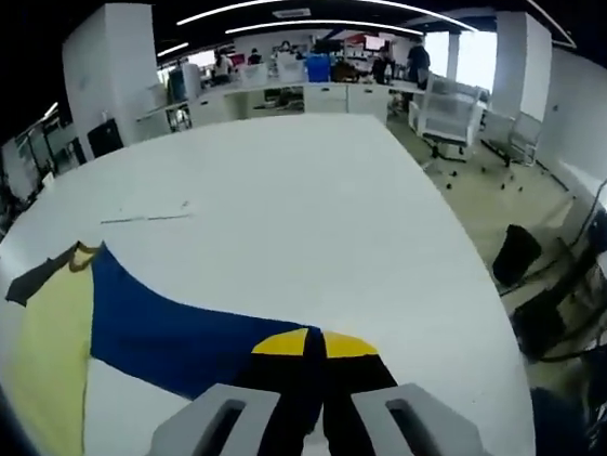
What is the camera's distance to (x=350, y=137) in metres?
0.60

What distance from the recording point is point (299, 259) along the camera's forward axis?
285mm

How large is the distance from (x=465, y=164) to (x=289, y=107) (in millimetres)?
3214

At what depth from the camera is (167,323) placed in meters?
0.21

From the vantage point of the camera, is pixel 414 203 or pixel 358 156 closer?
pixel 414 203

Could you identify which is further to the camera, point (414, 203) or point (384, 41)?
point (384, 41)

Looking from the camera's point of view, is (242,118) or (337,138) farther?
(242,118)

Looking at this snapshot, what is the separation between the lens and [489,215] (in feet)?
4.66

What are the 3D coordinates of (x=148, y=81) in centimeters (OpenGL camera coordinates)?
(-218.5, 202.9, -215.0)

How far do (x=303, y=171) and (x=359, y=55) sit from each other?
5.47m

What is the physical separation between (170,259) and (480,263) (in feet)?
1.46

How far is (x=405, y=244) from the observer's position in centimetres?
29.0

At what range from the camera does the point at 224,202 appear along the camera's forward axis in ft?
1.29

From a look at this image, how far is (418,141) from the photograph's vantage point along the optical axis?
2572 mm

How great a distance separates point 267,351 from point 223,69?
4989mm

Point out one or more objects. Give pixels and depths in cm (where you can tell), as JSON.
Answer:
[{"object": "pale floor", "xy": [493, 187], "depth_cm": 172.1}, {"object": "broad white counter", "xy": [331, 187], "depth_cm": 40.3}, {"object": "white wall", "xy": [104, 67]}]

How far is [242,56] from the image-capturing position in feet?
16.25

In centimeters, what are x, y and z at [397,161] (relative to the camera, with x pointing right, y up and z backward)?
(21.3, 15.2, -47.6)
